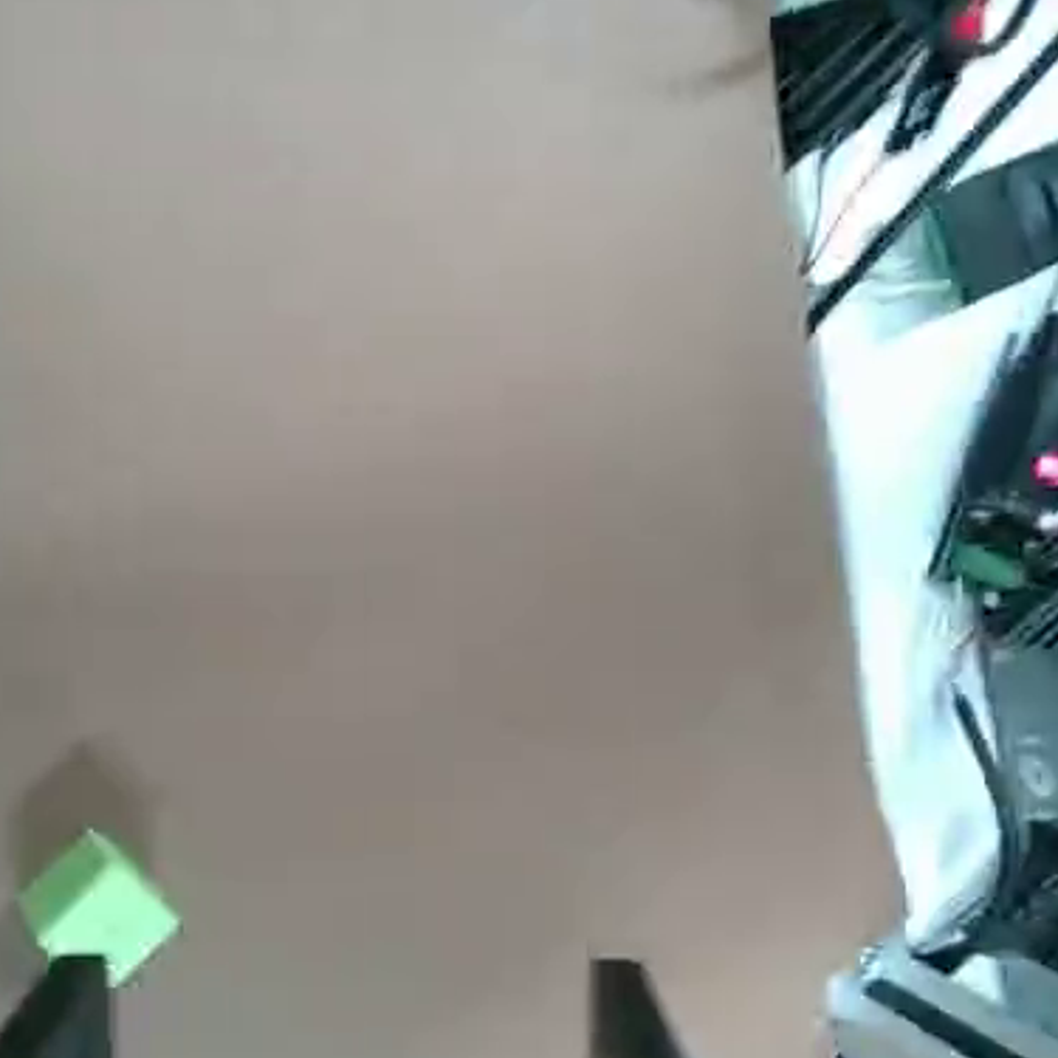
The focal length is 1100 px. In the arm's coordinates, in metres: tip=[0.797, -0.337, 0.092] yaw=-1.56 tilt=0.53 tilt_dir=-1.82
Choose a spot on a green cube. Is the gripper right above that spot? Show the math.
Green cube: pixel (100, 904)
Spot straight below the gripper: (183, 798)
Gap right in the image: about -0.024 m
Gap up in the image: about -0.006 m
Image right, in the arm's axes = (cos(yaw), sin(yaw)) = (cos(-1.56), sin(-1.56)) = (0.011, -1.000)
Image up, in the arm's axes = (-sin(yaw), cos(yaw)) = (1.000, 0.011)
Move = gap right * image right + gap up * image up = -0.024 * (0.011, -1.000) + (-0.006) * (1.000, 0.011) = (-0.006, 0.024) m
Target = tip + move = (0.797, -0.337) + (-0.006, 0.024) = (0.791, -0.313) m
Distance to move = sqrt((-0.006)^2 + 0.024^2) = 0.025 m
Lined up (within 0.02 m)? 0.025 >= 0.02, so no
